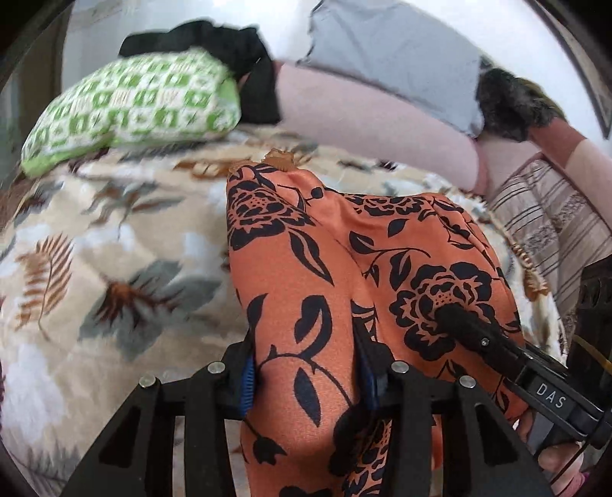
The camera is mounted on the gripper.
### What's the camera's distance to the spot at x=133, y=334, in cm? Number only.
15.7

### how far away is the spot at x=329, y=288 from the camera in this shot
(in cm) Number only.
10.6

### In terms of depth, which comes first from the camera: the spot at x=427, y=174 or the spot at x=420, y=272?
spot at x=420, y=272

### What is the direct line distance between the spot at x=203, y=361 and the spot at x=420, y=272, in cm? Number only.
18.0

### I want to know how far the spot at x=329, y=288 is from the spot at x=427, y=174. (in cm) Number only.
58.4

